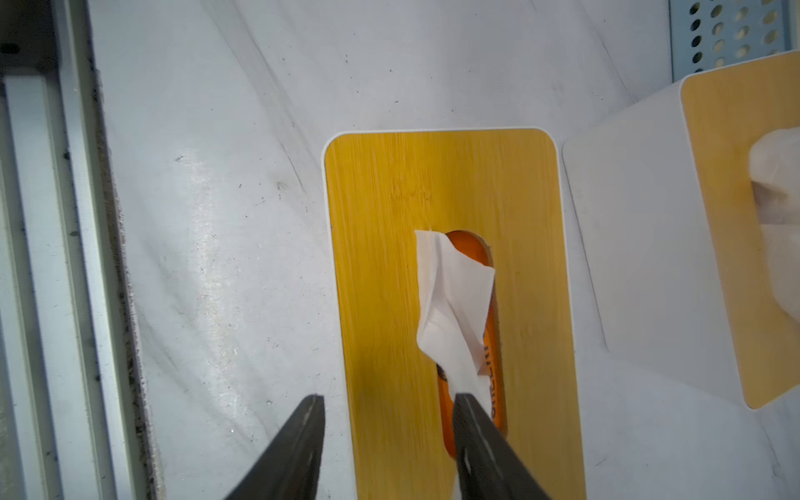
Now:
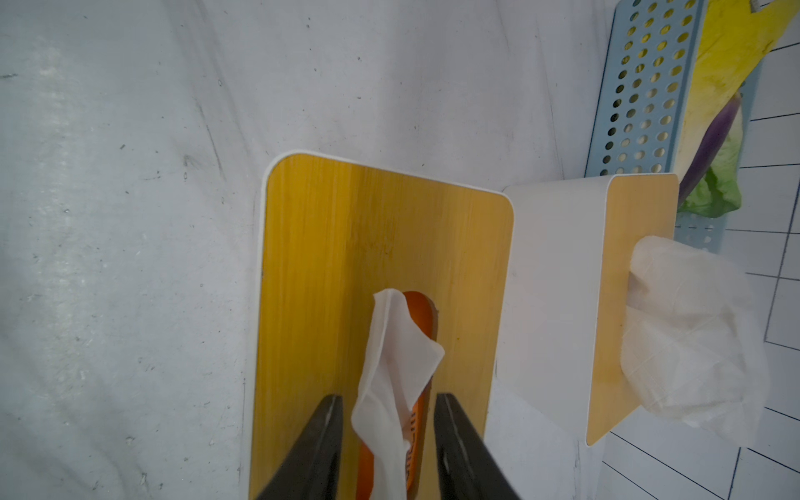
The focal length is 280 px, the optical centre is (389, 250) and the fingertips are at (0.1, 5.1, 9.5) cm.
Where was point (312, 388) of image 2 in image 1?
[383, 318]
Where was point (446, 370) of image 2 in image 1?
[512, 307]
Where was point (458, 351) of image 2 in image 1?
[521, 285]
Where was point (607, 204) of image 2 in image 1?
[684, 108]
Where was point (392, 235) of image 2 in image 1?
[429, 183]
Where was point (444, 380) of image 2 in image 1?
[512, 316]
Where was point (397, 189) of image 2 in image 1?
[425, 144]
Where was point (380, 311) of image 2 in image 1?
[424, 244]
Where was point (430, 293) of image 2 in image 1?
[477, 230]
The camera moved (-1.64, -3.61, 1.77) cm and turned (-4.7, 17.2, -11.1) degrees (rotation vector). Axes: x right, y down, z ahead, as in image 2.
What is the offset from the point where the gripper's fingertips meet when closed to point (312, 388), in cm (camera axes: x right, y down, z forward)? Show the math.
Same point in image 1: (383, 318)
Lens distortion: small
Without the rotation = (383, 318) rotated by (4.7, -17.2, 11.1) degrees = (285, 286)
Shift in y = 286 - 388 = -102 px
Pixels from centre = 286 - 250 = 36 px
Depth = (focal length × move down - pixels from centre × move ahead) / shift = (280 × (-3.61) - 36 × 1.77) / (-102) = (-1010.8 - 63.72) / (-102) = -1074.52 / (-102) = 10.5 cm
Right of the camera ≈ -2.9 cm
Down from the camera ≈ 4.8 cm
From the fingertips = (right, down, depth) - fingertips = (-2.9, 4.8, 10.5) - (0.1, 5.1, 9.5) = (-3.0, -0.3, 1.0) cm
Would closing now pinch that exact spot? maybe
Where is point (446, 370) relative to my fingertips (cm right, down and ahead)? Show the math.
Same point in image 1: (512, 307)
Lens distortion: small
Without the rotation = (512, 307) rotated by (4.7, -17.2, 11.1) degrees = (411, 293)
Shift in y = 293 - 370 = -77 px
Pixels from centre = 293 - 250 = 43 px
Depth = (focal length × move down - pixels from centre × move ahead) / shift = (280 × (-3.61) - 43 × 1.77) / (-77) = (-1010.8 - 76.11) / (-77) = -1086.91 / (-77) = 14.1 cm
Right of the camera ≈ 2.9 cm
Down from the camera ≈ 5.7 cm
From the fingertips = (right, down, depth) - fingertips = (2.9, 5.7, 14.1) - (0.1, 5.1, 9.5) = (2.8, 0.6, 4.6) cm
Would closing now pinch that exact spot? no
